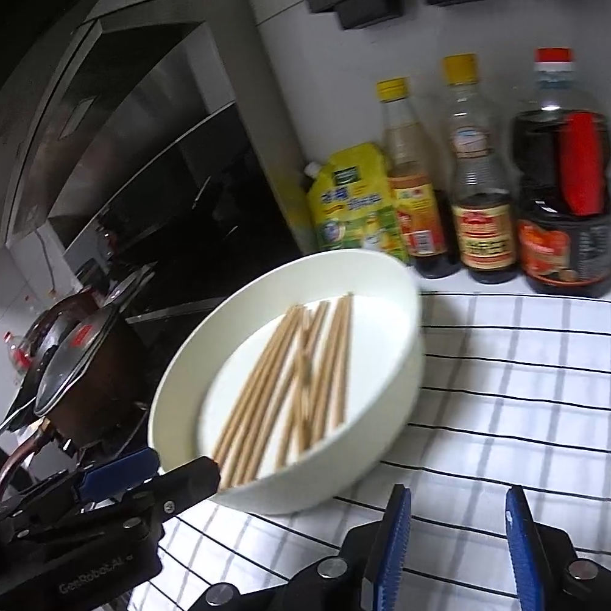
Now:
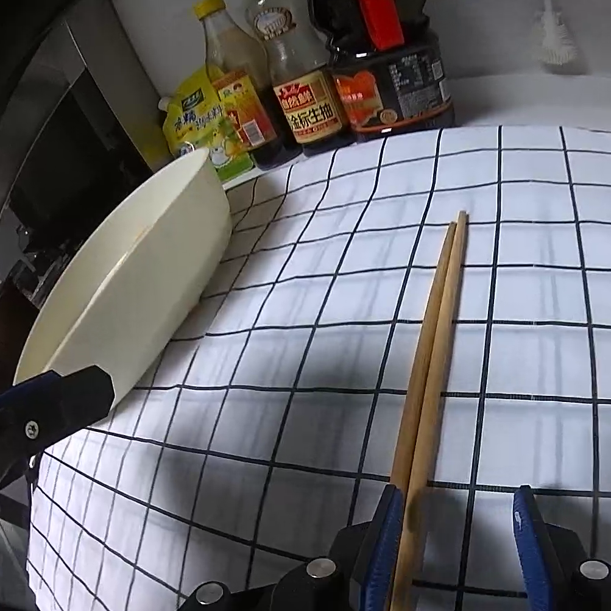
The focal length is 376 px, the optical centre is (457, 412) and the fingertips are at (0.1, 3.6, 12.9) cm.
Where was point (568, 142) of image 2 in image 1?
out of view
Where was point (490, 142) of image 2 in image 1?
out of view
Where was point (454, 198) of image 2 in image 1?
out of view
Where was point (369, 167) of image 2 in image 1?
[556, 329]
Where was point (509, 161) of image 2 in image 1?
out of view
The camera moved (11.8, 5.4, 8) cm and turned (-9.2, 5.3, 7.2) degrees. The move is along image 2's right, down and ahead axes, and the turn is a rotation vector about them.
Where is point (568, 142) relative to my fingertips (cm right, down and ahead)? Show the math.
Match in image 1: out of view, so can't triangulate
Depth ~ 21.3 cm
Right of the camera ~ 8.1 cm
Down from the camera ~ -19.7 cm
From the fingertips = (right, down, depth) - fingertips = (8.1, -19.7, 21.3) - (0.1, 3.6, 12.9) = (8.0, -23.3, 8.4) cm
Would closing now pinch that exact spot? no
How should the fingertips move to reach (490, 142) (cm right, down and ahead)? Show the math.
Match in image 1: out of view, so can't triangulate
Depth ~ 22.3 cm
Right of the camera ~ 2.4 cm
Down from the camera ~ -19.9 cm
From the fingertips = (right, down, depth) - fingertips = (2.4, -19.9, 22.3) - (0.1, 3.6, 12.9) = (2.3, -23.5, 9.4) cm
Would closing now pinch that exact spot? no
